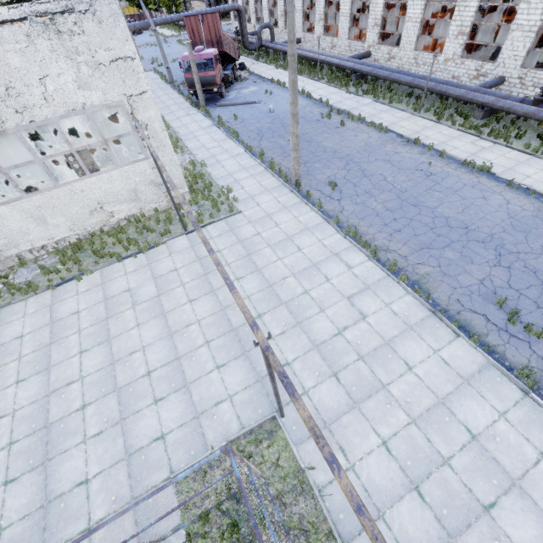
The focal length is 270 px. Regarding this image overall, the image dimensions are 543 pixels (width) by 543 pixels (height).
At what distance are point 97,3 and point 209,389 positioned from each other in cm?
1312

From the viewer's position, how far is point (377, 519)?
5957mm

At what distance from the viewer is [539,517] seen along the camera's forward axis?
5730mm

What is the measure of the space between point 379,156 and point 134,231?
14378 mm

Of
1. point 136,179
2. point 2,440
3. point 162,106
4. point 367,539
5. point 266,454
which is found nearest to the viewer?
point 367,539

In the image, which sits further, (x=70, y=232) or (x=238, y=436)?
(x=70, y=232)

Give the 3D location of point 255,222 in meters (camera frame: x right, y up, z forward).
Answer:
(-0.76, 2.37, 13.20)

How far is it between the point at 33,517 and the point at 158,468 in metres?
3.02

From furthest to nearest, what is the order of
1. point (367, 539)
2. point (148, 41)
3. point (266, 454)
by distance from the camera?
1. point (148, 41)
2. point (266, 454)
3. point (367, 539)

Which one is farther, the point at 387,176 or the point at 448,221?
the point at 387,176

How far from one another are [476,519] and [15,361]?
13984 millimetres

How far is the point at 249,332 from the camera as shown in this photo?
9.30m

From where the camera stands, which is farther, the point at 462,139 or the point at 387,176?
the point at 462,139

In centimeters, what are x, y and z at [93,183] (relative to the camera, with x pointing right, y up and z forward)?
(-810, 400, 1237)

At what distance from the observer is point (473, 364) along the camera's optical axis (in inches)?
309

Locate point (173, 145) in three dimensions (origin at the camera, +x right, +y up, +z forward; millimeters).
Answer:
(-7100, 9129, 19672)

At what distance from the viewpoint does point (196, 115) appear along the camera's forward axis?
2384cm

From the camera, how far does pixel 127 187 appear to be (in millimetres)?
13172

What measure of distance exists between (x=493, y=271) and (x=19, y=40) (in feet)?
58.8

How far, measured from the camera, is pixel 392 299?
9594 millimetres

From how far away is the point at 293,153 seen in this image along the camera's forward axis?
13594 millimetres

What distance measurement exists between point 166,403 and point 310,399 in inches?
167

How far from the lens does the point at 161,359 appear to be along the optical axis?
29.3ft
